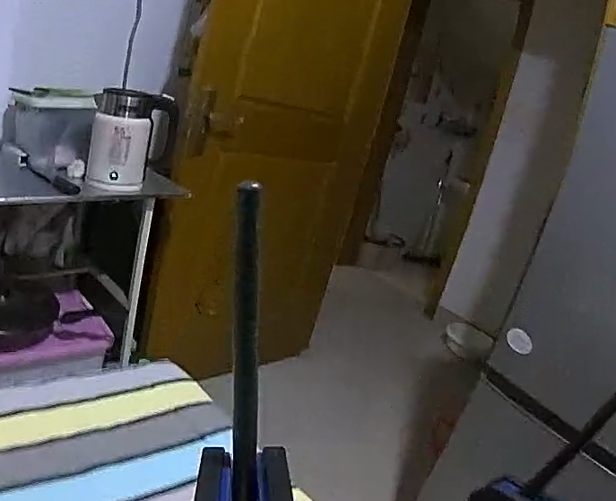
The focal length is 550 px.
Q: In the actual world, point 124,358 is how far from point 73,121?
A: ~62.7 cm
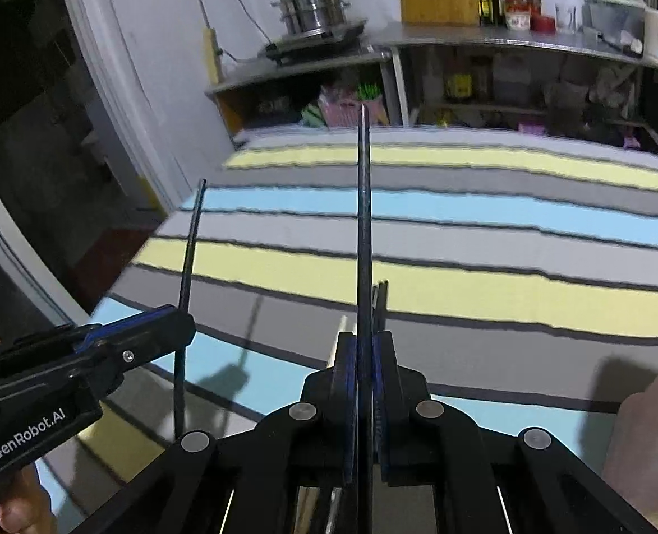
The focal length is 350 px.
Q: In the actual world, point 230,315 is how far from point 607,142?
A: ~112.3 cm
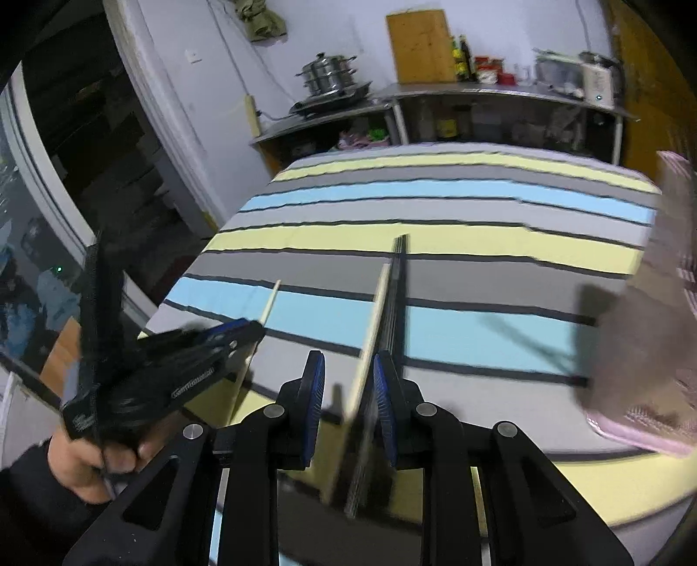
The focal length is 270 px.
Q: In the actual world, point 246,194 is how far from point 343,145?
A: ~49.2 cm
